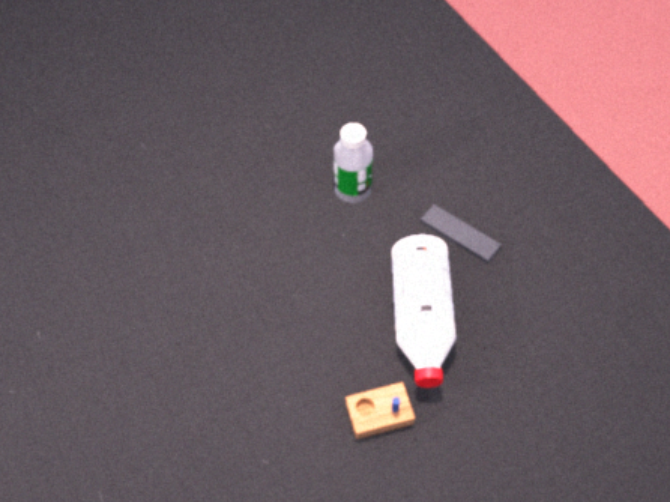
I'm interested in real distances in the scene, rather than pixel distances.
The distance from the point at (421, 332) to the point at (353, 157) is 246 mm.
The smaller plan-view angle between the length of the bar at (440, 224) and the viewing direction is 49 degrees.
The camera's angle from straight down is 34 degrees.
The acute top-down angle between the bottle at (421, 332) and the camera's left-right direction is 90 degrees.
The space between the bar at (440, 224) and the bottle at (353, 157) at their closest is 81 mm.
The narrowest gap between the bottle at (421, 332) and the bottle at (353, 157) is 110 mm.
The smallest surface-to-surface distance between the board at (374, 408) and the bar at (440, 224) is 206 mm.
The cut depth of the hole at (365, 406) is 11 mm.
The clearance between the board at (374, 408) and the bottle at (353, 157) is 274 mm.
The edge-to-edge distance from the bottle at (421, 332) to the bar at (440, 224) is 40 mm.
